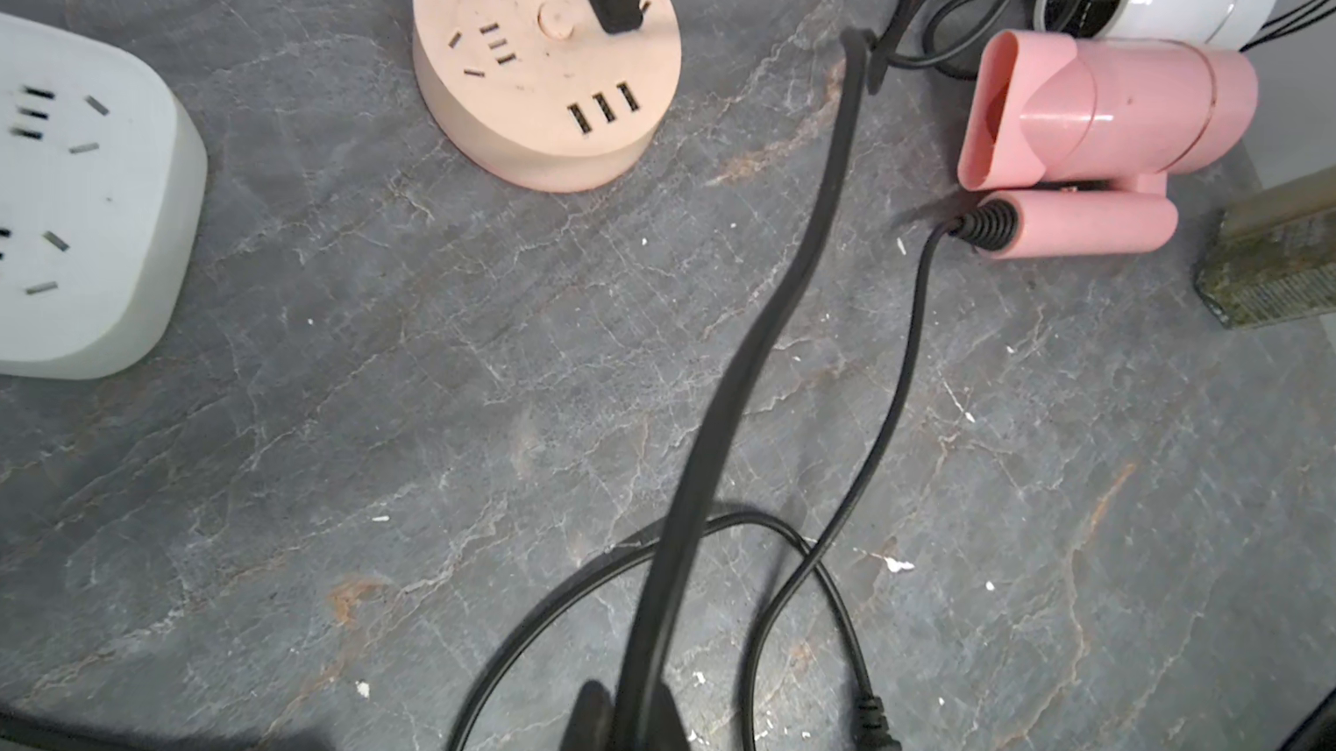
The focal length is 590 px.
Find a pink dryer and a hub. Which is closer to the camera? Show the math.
Pink dryer: pixel (1103, 109), depth ≈ 28.9 cm
Hub: pixel (518, 109), depth ≈ 22.4 cm
Compare the depths: 22.4 < 28.9
Closer: hub
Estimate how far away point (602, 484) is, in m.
0.239
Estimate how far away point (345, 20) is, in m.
0.239
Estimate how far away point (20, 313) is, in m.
0.165
